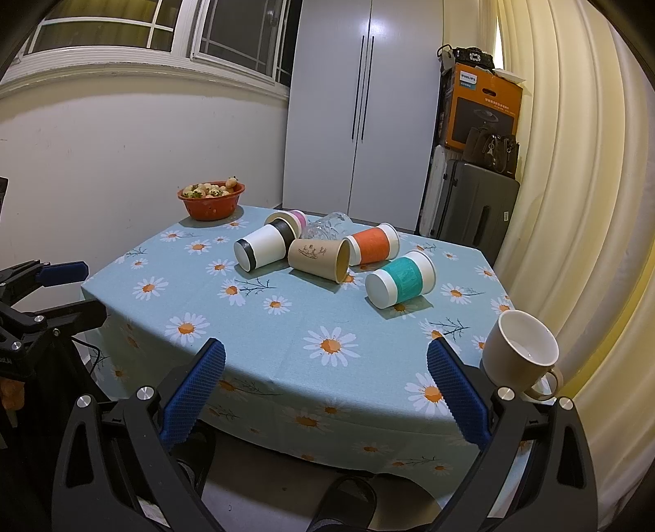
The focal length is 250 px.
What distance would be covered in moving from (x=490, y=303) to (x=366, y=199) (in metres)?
1.431

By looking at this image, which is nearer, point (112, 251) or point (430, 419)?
point (430, 419)

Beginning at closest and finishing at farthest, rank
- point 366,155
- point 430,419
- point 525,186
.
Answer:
point 430,419
point 525,186
point 366,155

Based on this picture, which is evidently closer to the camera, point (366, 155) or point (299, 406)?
point (299, 406)

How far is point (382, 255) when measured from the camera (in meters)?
0.454

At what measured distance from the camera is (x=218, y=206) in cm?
56.9

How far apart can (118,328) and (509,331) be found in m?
0.582

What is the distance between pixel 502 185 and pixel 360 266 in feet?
3.426

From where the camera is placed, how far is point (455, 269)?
49.3 cm

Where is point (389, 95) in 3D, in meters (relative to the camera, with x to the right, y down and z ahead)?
(0.403, -1.111, 1.339)

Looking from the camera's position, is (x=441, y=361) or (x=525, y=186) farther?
(x=525, y=186)

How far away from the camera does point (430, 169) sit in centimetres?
152.3

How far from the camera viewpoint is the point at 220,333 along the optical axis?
0.285 meters

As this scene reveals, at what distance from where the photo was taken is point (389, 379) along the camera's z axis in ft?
0.828

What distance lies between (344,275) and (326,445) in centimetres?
27.1

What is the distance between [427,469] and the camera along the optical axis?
0.261 metres

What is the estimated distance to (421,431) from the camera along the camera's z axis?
0.714 ft

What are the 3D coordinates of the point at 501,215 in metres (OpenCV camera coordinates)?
(0.892, -0.264, 1.057)

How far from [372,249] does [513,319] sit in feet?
0.865

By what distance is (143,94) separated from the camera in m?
0.506

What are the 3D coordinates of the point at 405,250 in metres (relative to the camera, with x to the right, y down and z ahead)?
(0.174, -0.036, 0.549)

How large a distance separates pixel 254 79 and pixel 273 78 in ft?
0.851

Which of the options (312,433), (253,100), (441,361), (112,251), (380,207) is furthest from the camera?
(380,207)
